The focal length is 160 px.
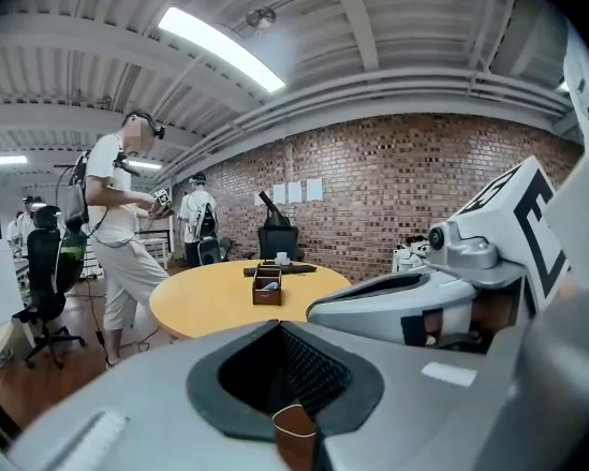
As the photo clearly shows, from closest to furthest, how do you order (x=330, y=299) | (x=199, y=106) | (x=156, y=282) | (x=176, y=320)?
(x=330, y=299)
(x=176, y=320)
(x=156, y=282)
(x=199, y=106)

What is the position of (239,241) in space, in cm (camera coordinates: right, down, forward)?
(-102.1, 11.7, 290.3)

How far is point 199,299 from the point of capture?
55.5 cm

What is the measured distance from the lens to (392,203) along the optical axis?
177.3 centimetres

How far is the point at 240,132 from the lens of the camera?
2.35m

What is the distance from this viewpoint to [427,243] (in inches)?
51.90

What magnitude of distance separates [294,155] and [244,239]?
1676 millimetres

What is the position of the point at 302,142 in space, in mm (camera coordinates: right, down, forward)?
(131, -1373, 2213)

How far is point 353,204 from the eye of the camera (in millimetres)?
1983

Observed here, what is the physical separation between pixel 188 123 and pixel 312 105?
2.33 m

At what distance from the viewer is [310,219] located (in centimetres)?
225.2

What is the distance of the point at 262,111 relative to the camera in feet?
6.20

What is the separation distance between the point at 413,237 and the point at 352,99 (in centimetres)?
178.3

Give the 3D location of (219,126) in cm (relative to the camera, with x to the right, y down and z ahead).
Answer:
(-141.4, -217.4, 262.9)

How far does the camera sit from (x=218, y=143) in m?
2.62

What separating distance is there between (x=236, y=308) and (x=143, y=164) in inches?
151.73

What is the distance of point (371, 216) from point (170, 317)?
6.794ft

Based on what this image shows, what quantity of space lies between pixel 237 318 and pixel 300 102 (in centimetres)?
239.1

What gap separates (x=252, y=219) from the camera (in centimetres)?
272.5

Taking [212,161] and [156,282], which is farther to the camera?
[212,161]

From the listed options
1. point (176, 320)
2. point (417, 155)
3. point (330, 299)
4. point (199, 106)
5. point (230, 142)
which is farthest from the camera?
point (230, 142)

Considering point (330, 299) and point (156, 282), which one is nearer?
point (330, 299)
